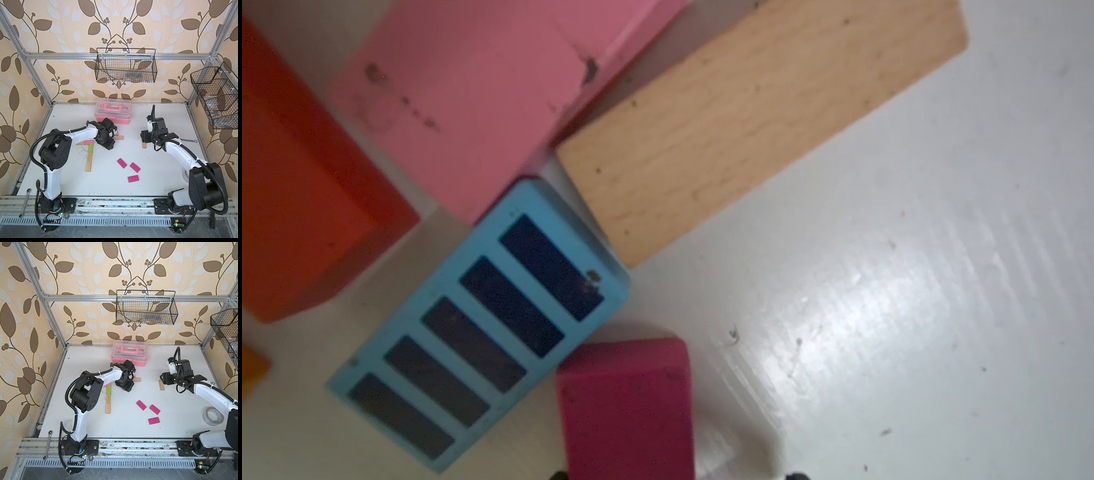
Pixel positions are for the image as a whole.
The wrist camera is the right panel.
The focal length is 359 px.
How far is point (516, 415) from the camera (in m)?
0.089
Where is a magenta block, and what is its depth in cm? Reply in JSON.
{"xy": [627, 457], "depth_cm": 7.8}
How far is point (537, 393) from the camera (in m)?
0.088
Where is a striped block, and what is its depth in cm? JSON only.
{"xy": [480, 323], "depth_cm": 6.9}
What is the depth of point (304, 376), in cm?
8.2
